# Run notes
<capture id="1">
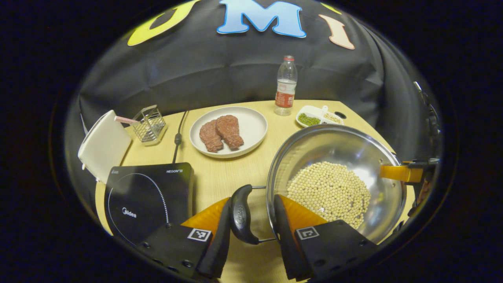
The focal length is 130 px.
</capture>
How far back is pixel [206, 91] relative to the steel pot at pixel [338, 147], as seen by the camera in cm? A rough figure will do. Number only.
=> 22
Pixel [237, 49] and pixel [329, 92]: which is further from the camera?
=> pixel [329, 92]
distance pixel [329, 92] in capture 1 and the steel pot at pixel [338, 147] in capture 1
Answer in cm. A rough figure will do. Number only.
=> 48
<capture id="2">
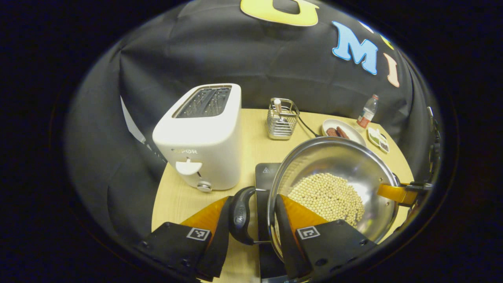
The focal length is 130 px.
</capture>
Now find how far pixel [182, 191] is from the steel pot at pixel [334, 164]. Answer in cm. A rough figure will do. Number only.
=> 37
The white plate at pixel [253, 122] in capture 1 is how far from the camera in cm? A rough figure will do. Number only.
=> 39
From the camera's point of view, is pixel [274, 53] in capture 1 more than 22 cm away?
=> yes
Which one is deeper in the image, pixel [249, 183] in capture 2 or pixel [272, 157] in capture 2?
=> pixel [272, 157] in capture 2
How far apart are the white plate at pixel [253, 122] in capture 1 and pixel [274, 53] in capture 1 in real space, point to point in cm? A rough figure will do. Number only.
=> 32
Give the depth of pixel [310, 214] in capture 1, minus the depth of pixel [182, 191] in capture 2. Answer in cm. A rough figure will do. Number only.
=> -18
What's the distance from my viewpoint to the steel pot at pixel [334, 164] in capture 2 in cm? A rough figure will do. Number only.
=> 22
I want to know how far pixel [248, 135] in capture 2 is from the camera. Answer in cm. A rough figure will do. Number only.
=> 41
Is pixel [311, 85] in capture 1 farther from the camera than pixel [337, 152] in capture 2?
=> yes
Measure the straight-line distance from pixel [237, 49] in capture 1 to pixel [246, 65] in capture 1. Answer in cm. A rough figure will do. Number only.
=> 9
